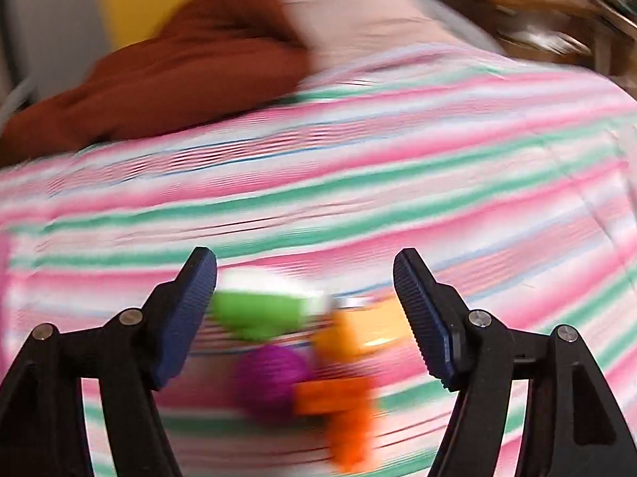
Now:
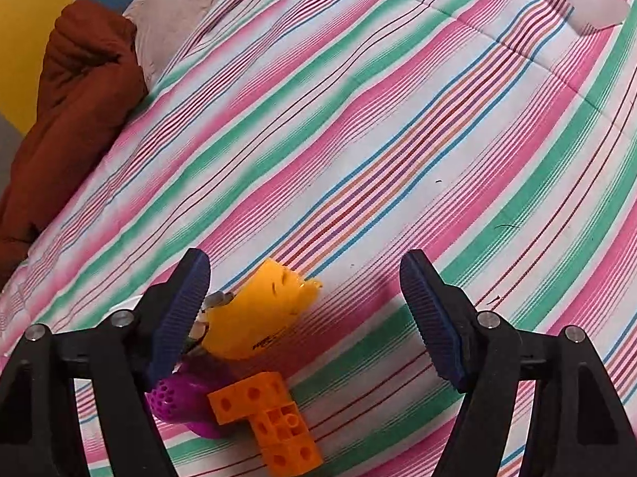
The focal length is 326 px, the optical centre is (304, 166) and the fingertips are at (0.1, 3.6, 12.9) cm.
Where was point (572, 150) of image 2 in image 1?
[608, 303]
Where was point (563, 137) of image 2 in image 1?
[606, 292]
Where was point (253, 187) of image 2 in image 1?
[391, 227]
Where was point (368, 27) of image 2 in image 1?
[510, 151]
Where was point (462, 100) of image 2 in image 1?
[558, 238]
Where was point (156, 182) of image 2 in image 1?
[290, 174]
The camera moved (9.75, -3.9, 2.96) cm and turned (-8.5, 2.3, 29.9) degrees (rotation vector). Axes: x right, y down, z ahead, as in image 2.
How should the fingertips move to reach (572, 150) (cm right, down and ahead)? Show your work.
Match in image 1: (608, 303)
Lens distortion: too large to triangulate
Estimated depth ≈ 13.7 cm
Right of the camera ≈ 15.1 cm
Down from the camera ≈ -0.9 cm
From the fingertips = (right, down, depth) − fingertips = (15.1, -0.9, 13.7) − (0.1, 3.6, 12.9) = (15.0, -4.5, 0.8) cm
Between the fingers? no
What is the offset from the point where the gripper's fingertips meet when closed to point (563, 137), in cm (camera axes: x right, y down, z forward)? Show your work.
Match in image 1: (606, 292)
Lens distortion: too large to triangulate
Estimated depth ≈ 14.2 cm
Right of the camera ≈ 14.8 cm
Down from the camera ≈ -1.6 cm
From the fingertips = (right, down, depth) − fingertips = (14.8, -1.6, 14.2) − (0.1, 3.6, 12.9) = (14.7, -5.2, 1.3) cm
Between the fingers? no
